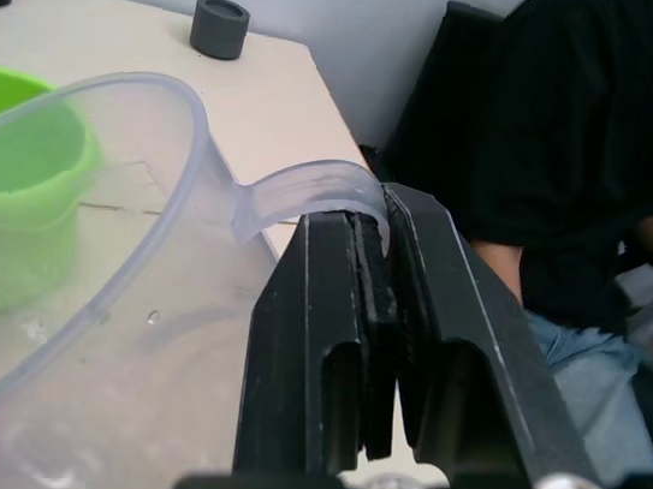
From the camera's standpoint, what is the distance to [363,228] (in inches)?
3.00

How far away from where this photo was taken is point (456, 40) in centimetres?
74.6

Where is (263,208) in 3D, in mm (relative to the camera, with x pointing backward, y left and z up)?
(-93, 12, 7)

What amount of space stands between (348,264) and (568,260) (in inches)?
32.15

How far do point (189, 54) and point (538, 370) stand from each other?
0.532 meters

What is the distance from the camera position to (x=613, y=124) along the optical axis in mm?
626

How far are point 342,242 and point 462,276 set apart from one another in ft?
0.058

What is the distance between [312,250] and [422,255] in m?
0.016

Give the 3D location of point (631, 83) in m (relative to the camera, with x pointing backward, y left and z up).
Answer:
(-0.605, -0.395, 0.208)

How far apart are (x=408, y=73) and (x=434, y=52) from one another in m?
0.063

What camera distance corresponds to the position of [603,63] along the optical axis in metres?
0.591

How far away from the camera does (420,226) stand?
7.1 centimetres

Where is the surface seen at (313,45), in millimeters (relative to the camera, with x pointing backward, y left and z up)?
(-715, 21, 308)

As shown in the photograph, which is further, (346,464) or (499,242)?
(499,242)

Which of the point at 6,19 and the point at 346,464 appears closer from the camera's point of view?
the point at 346,464

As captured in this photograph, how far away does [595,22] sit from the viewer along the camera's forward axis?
0.579 meters

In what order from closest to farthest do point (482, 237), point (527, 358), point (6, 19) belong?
point (527, 358), point (6, 19), point (482, 237)

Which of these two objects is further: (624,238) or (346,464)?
(624,238)

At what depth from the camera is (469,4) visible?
0.740m

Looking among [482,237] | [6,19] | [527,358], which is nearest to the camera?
[527,358]

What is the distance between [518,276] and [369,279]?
2.441ft

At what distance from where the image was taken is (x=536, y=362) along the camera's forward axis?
61mm

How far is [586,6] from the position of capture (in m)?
0.578
